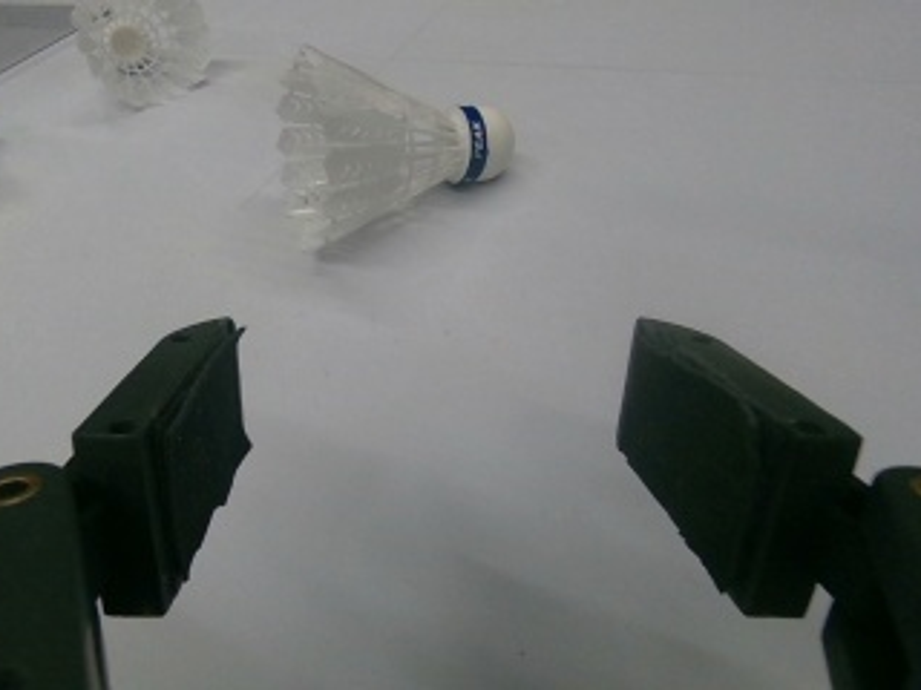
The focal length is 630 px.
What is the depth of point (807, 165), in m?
0.21
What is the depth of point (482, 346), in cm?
17.1
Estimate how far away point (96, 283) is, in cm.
21.6
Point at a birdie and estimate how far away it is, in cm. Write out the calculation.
Position in the image: (142, 35)
Endpoints: (84, 54), (208, 54)
Size in the image = 208 - 84 = 124 px
Actual size ~ 5.9 cm
Depth = focal length * actual size / size in the image = 630 * 5.9 / 124 = 30.0 cm
